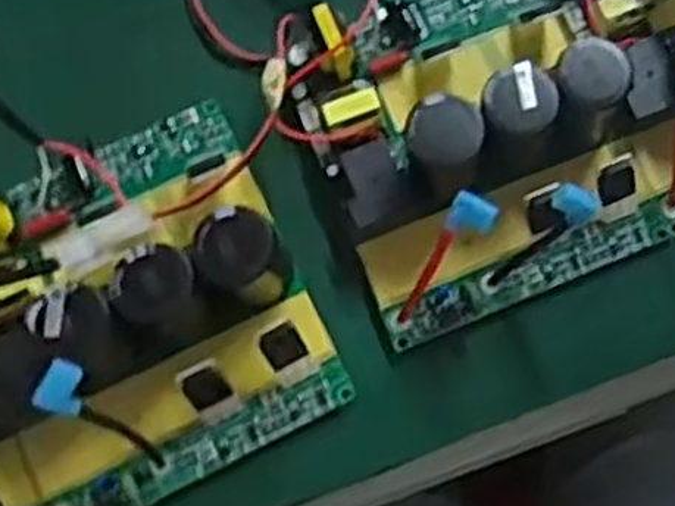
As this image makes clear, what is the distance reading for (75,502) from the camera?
40.0cm

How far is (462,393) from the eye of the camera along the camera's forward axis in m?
0.406

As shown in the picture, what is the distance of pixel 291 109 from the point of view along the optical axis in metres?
0.417

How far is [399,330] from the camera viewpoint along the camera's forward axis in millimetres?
404

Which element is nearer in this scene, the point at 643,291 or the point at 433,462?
the point at 643,291

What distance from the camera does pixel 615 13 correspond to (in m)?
0.398

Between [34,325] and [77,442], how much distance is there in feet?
0.210

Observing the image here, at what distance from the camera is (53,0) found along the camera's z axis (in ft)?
1.502

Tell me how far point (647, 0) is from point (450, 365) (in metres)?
0.169

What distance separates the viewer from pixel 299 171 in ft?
1.383

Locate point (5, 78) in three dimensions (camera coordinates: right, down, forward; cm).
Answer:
(-14.2, -7.6, 45.2)

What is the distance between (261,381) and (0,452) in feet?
0.330

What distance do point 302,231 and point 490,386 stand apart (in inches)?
3.89

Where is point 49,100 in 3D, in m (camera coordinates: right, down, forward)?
(-0.124, -0.067, 0.453)

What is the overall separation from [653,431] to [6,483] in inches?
13.23

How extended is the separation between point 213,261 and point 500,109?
11.8cm

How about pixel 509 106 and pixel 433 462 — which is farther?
pixel 433 462

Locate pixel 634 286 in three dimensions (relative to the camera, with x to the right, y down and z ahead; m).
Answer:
(0.121, 0.014, 0.400)

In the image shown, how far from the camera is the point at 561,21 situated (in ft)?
1.379

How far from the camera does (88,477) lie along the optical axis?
0.405 m
